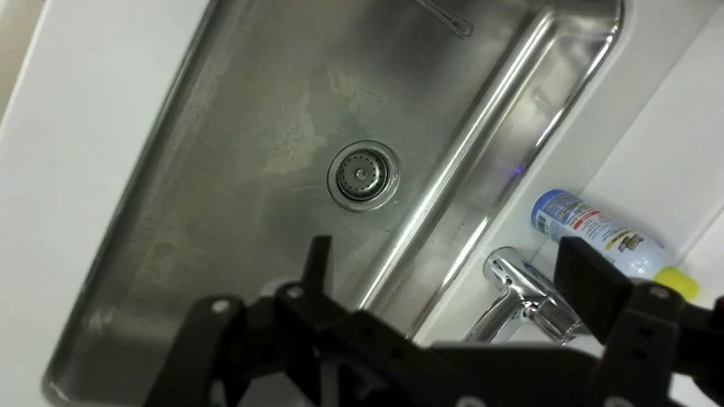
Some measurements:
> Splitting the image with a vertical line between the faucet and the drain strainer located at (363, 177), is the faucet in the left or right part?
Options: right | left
right
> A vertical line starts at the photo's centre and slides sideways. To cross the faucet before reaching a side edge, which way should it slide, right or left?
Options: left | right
right
